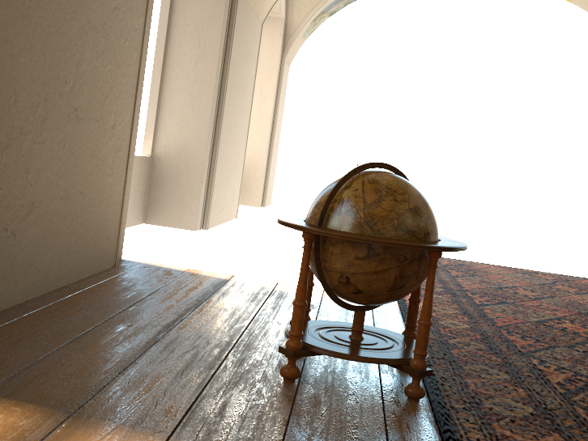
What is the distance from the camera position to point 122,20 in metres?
6.88

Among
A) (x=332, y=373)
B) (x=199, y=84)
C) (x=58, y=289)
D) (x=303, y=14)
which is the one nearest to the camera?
(x=332, y=373)

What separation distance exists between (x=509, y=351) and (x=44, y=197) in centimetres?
404

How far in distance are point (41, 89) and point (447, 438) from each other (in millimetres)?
3795

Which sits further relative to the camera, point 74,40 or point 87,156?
point 87,156

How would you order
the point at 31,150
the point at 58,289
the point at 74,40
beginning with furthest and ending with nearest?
1. the point at 58,289
2. the point at 74,40
3. the point at 31,150

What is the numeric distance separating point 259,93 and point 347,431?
16.6 m

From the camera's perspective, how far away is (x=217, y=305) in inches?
255

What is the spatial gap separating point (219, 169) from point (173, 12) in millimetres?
2795

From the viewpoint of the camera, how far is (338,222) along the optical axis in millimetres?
4465

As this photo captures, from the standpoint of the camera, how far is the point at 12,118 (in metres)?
5.02

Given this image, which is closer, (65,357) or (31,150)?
(65,357)

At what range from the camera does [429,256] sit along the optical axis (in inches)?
173

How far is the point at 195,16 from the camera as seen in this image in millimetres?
11832

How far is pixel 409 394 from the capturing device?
4439 millimetres

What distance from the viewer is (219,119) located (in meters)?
12.3

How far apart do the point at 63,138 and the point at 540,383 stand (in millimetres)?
4181

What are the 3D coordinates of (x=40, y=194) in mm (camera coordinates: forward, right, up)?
(5666, -1986, 205)

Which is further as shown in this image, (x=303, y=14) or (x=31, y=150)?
(x=303, y=14)

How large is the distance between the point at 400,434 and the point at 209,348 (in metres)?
1.67

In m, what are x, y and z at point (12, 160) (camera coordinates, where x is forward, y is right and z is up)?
(5.12, -2.00, 0.43)

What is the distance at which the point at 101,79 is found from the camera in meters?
6.57

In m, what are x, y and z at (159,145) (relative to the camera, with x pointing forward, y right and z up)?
(12.03, -2.24, 1.26)
